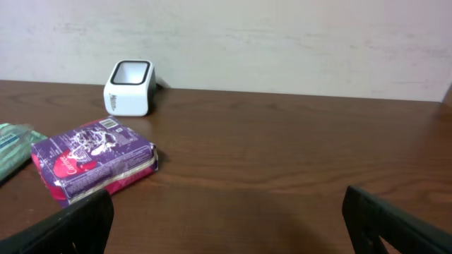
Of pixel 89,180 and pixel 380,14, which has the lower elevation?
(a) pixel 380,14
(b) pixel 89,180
b
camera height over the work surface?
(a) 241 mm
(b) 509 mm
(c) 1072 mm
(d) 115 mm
a
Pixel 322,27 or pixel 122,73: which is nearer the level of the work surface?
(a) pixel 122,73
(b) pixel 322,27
a
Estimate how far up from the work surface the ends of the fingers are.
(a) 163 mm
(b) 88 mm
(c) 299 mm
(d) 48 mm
a
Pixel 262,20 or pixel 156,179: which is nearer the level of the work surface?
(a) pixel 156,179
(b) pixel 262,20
a
